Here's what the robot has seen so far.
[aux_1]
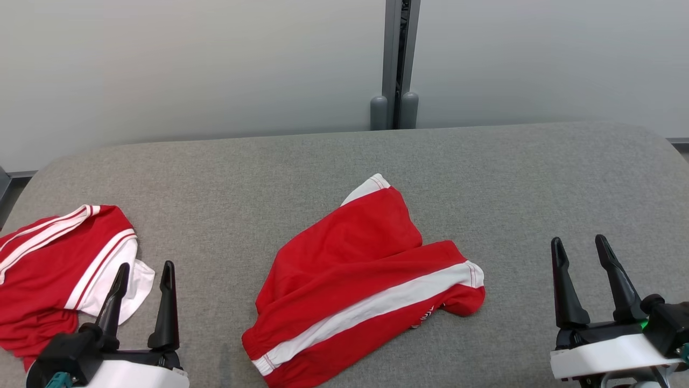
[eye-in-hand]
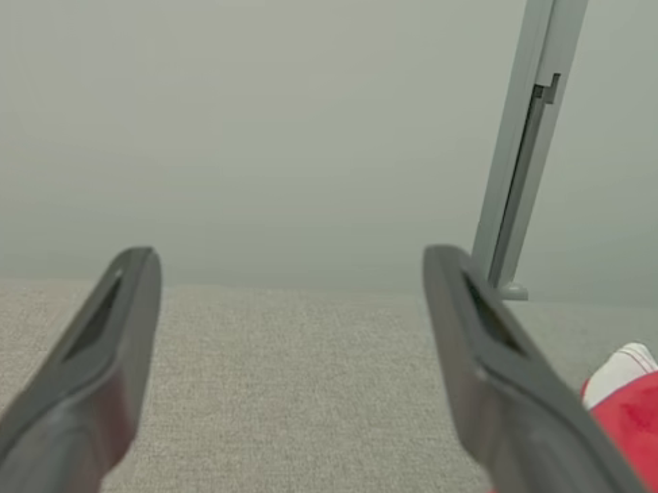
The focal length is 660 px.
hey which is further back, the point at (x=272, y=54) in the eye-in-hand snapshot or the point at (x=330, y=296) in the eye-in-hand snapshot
The point at (x=272, y=54) in the eye-in-hand snapshot is further.
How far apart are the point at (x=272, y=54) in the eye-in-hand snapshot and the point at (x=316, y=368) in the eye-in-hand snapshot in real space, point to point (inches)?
It comes to 15.4 inches.
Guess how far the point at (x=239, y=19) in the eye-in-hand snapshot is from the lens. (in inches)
I'd estimate 25.6 inches.
